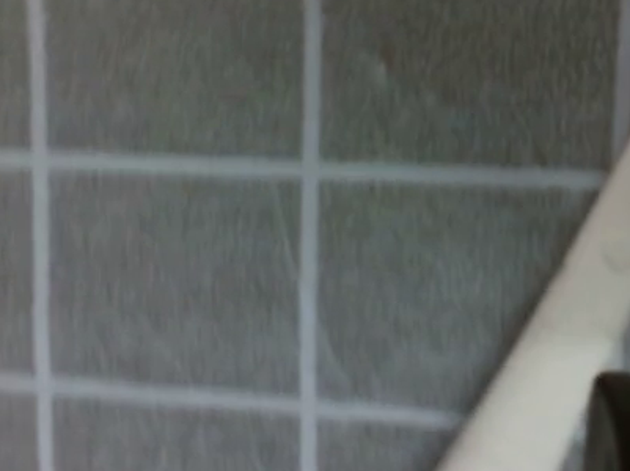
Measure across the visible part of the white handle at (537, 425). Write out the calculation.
Real size ≈ 1.6 cm
Edge pixels: (488, 394), (569, 445)
Size in the image = √((569 − 488)² + (445 − 394)²) = 96 px
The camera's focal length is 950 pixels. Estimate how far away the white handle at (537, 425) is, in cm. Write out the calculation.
Distance from the camera = focal length × real size / size in the image = 950 × 1.6 / 96 = 15.8 cm
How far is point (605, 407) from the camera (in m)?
0.104
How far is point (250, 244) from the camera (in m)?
0.166
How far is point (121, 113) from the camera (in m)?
0.168
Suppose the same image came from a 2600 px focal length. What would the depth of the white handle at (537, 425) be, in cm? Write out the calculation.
Distance from the camera = focal length × real size / size in the image = 2600 × 1.6 / 96 = 43.3 cm
